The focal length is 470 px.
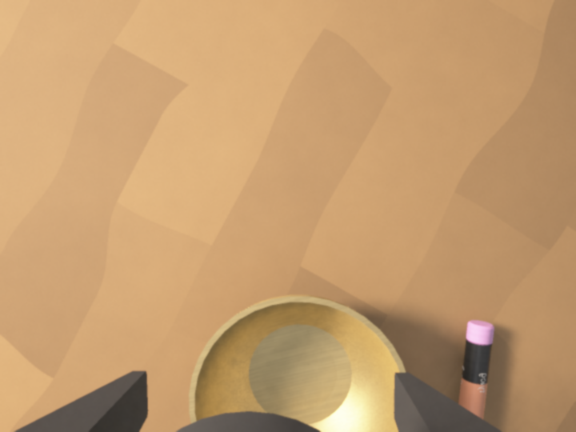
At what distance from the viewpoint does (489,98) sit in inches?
10.77

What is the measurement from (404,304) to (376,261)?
0.031m

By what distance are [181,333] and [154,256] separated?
0.050 meters

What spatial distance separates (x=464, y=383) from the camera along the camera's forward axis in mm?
276

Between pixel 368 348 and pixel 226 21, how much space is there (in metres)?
0.207

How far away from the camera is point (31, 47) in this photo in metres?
0.282

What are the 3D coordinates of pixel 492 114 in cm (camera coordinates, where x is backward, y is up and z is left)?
(-27.4, 5.9, -11.9)

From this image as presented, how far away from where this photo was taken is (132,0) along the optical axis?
0.277 metres

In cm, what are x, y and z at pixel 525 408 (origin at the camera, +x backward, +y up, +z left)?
(-28.5, -11.7, -14.4)

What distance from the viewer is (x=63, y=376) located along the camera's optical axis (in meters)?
0.295

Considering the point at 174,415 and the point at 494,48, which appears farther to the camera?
the point at 174,415

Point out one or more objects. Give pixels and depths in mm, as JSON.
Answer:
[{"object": "marker", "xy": [476, 366], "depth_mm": 271}, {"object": "bowl", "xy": [299, 366], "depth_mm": 285}]

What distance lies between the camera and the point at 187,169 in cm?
28.3

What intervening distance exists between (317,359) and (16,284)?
0.629 feet

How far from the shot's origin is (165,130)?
282 mm

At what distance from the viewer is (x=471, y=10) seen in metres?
0.270
